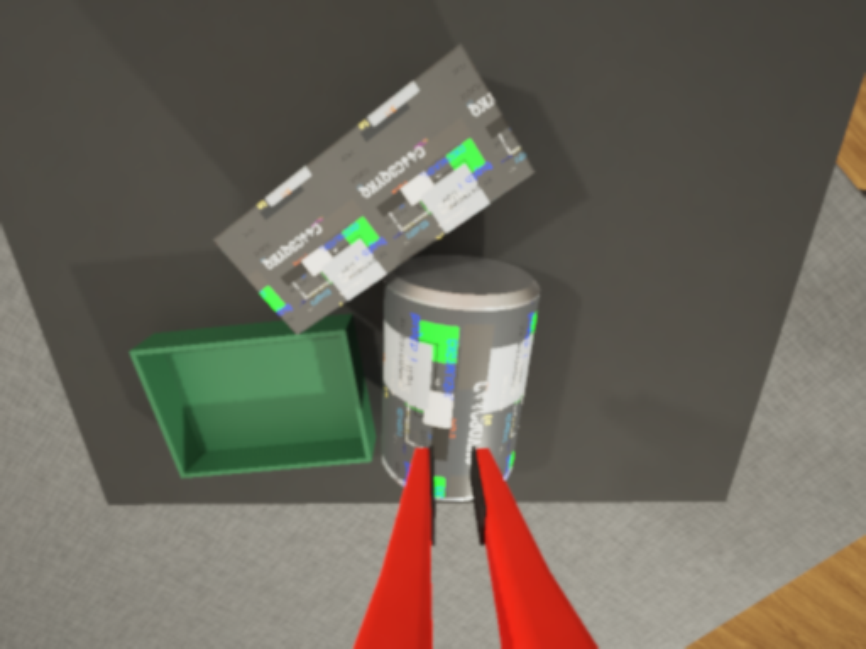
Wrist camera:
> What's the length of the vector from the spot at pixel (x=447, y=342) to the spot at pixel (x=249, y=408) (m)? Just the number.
0.162
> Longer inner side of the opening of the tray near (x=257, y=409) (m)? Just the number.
0.114
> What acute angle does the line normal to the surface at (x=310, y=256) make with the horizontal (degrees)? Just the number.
90
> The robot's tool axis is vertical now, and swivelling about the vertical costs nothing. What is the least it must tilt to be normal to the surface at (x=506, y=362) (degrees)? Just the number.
34
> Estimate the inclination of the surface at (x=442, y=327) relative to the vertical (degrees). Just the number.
75
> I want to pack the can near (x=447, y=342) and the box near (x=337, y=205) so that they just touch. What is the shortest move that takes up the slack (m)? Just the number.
0.004
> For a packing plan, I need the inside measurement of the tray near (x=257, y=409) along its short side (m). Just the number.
0.083
